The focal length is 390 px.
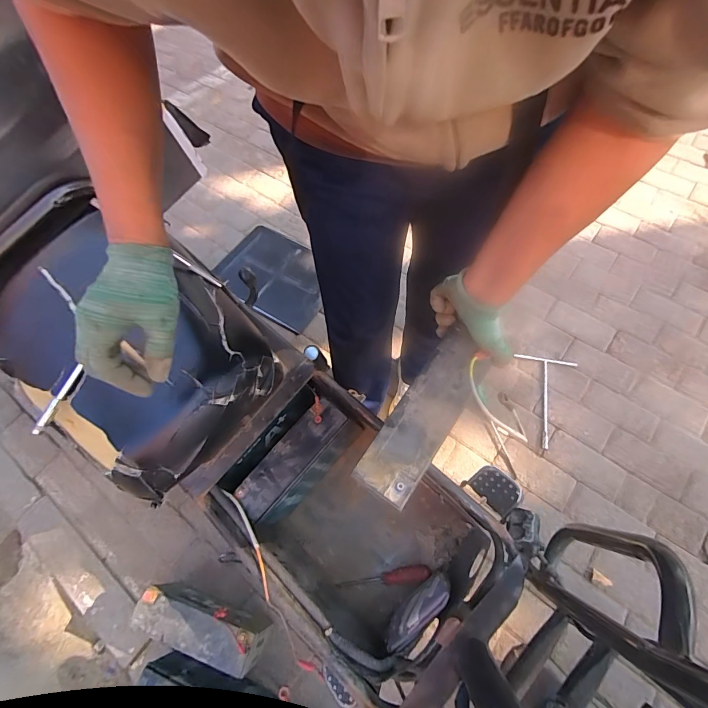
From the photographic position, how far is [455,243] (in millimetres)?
599

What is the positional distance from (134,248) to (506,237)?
14.54 inches

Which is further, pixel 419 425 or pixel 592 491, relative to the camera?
pixel 592 491

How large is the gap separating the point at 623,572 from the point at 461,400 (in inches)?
30.70

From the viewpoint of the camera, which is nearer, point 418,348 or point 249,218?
point 418,348

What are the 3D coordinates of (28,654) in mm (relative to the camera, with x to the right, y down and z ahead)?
(-751, 693, 890)

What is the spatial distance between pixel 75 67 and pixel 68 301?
0.305 meters

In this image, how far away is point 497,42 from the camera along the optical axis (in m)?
0.207

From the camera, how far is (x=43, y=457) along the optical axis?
1099 mm

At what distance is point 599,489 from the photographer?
100.0 centimetres

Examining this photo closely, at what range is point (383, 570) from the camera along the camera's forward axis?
0.773 metres

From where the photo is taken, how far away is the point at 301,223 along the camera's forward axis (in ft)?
4.931

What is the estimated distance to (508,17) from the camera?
0.633 ft

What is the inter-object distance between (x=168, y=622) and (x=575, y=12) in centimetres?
100.4

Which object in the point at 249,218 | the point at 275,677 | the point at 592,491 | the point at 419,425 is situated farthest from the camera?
the point at 249,218

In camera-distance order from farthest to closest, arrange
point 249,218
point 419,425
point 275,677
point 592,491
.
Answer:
point 249,218, point 592,491, point 275,677, point 419,425

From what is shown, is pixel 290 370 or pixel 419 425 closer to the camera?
pixel 419 425

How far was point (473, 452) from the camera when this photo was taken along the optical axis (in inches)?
41.94

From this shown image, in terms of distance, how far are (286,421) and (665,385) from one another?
1.101 meters

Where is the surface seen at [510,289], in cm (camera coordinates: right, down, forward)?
(17.5, -7.3, 43.3)

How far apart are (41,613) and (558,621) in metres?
1.146

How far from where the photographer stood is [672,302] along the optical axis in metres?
1.254

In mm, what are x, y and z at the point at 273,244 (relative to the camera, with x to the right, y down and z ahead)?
(-302, -412, 1453)
